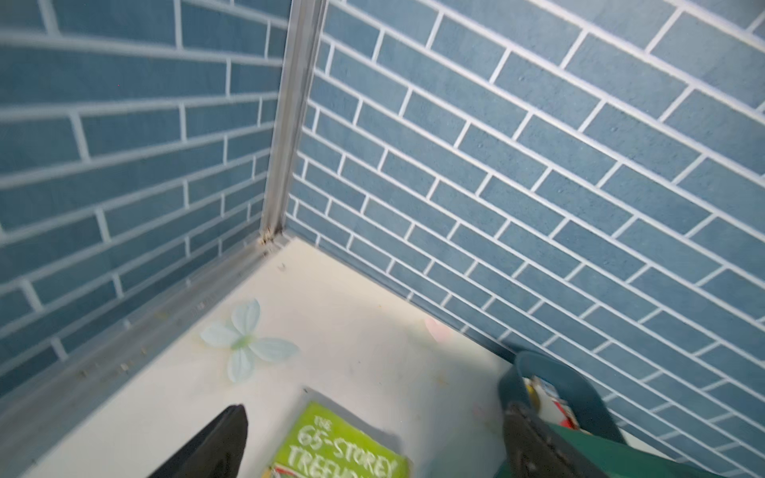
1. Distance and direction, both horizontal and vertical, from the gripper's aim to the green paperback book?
Left: 4.9 cm, down: 19.7 cm
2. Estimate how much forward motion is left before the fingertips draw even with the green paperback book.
9.8 cm
